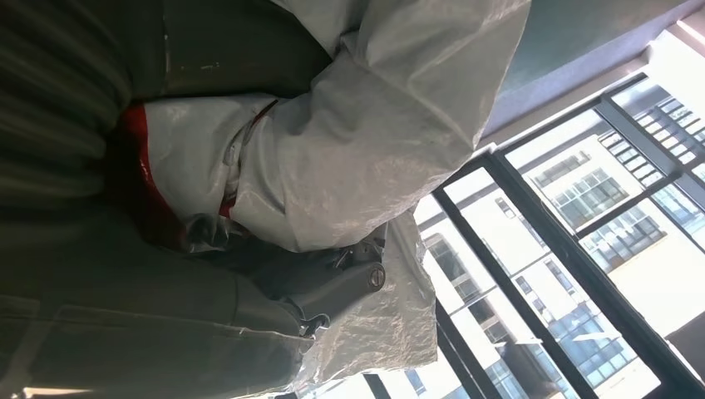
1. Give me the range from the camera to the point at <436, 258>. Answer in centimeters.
Roughly 316.1 cm.
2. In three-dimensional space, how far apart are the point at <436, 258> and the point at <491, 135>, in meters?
Roughly 1.200 m.
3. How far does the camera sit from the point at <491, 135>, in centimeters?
Roughly 316.3 cm.
